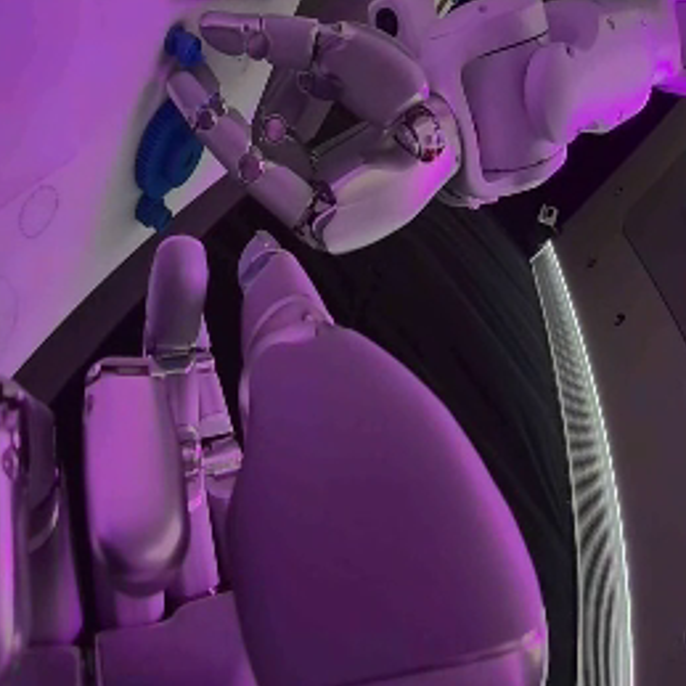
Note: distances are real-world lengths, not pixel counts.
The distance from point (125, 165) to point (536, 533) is 142.2 cm.
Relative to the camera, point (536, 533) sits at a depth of 114.0 cm.
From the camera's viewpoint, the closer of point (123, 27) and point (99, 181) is point (123, 27).
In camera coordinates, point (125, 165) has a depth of 17.4 cm.
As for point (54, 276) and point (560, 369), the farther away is point (560, 369).
